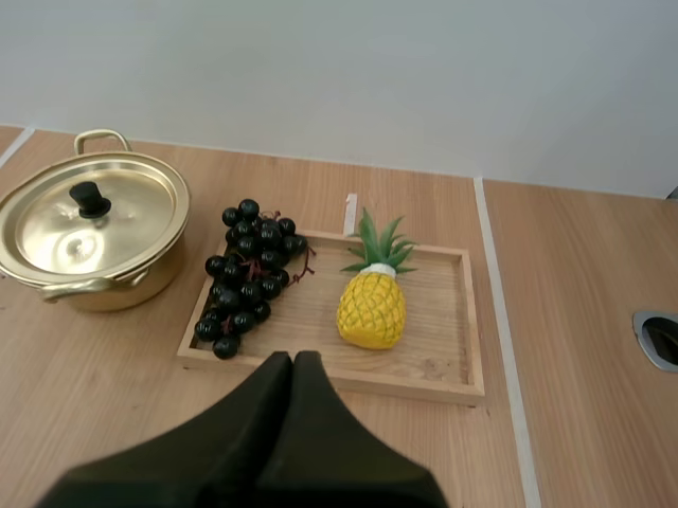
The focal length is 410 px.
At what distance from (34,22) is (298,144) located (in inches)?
12.21

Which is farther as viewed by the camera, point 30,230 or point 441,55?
point 441,55

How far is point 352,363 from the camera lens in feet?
1.202

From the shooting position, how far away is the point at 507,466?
1.075 ft

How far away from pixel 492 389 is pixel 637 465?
12.3cm

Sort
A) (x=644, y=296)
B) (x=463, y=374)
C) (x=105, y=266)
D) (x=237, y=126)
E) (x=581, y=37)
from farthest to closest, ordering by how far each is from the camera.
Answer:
(x=237, y=126) → (x=644, y=296) → (x=581, y=37) → (x=463, y=374) → (x=105, y=266)

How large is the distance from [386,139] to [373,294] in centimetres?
25.0

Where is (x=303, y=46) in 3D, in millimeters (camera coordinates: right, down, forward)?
(-41, -225, 435)

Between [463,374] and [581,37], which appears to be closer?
[463,374]

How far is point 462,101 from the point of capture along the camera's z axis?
466 millimetres

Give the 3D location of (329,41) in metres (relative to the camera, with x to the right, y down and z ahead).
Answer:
(-0.013, -0.226, 0.428)

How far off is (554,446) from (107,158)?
19.64 inches

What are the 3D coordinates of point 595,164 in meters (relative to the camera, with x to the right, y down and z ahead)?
(0.319, -0.117, 0.513)

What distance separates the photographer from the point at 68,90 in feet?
1.659

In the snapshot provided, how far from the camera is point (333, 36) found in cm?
42.4

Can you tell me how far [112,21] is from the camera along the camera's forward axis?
43.4cm

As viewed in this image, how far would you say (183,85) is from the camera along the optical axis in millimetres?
484

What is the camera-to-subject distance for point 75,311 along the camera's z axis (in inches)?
15.42

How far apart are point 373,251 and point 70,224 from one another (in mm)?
270

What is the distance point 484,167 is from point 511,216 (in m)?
0.075

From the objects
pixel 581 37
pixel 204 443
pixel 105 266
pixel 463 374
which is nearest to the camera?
pixel 204 443

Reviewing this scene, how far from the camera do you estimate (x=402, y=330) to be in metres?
0.355

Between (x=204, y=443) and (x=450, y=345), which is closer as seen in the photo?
(x=204, y=443)
